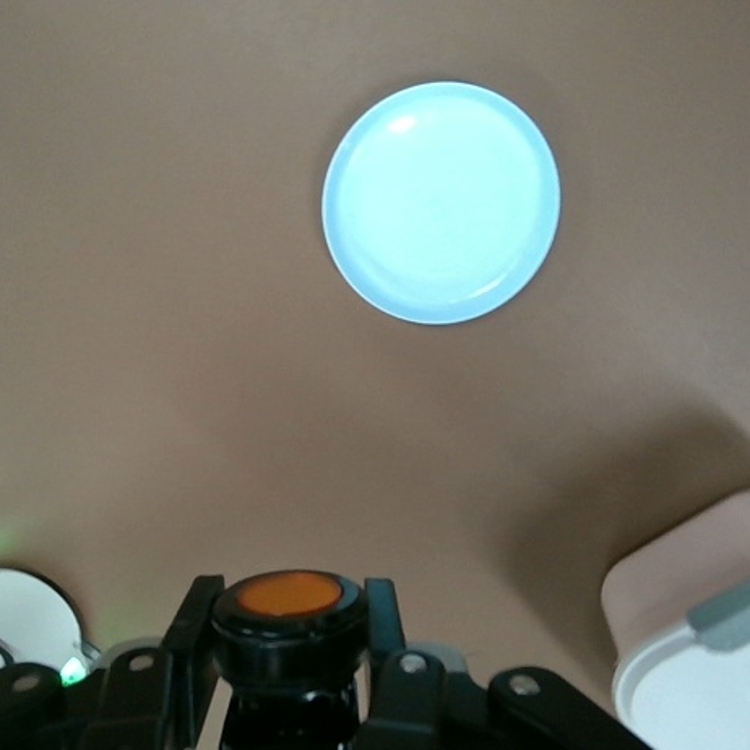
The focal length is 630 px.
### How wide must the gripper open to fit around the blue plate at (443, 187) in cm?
18.6 centimeters

